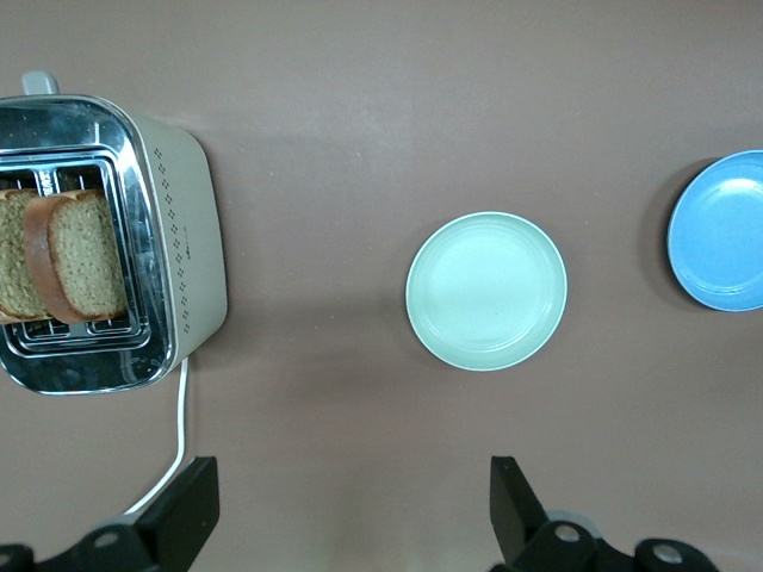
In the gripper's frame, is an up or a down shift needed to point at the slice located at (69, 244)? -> It's up in the gripper's frame.
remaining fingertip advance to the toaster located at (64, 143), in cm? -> The toaster located at (64, 143) is 21.0 cm ahead.
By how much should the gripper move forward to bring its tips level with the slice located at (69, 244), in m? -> I'd say 0.194 m.
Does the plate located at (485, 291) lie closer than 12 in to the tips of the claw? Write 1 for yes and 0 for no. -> 0
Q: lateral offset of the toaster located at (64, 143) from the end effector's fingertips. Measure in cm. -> From here, 24.2 cm left.
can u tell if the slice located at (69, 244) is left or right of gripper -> Should be left.
